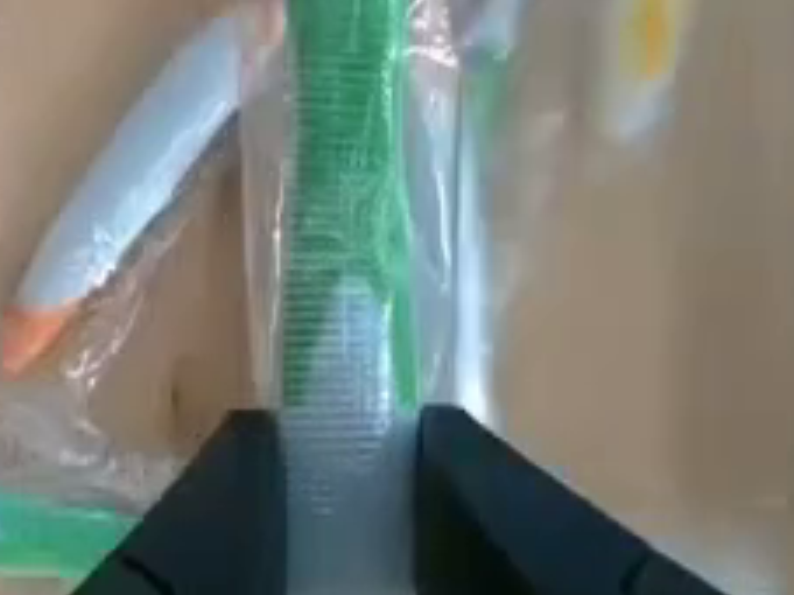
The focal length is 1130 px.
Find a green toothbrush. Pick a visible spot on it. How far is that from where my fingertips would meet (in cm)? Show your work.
Where the fingertips would meet: pixel (356, 446), depth ≈ 10.9 cm
Green toothbrush: pixel (348, 218), depth ≈ 10.8 cm
Ahead = object depth - fingertip depth = 10.8 - 10.9 = -0.1 cm
Right of the fingertips ≈ -0.1 cm
Down from the fingertips ≈ -2.2 cm
Distance = √(ahead² + right² + down²) = √((-0.1)² + (-0.1)² + (-2.2)²) = 2.2 cm
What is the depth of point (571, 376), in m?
0.190
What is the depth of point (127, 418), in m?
0.180
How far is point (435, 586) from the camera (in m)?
0.088
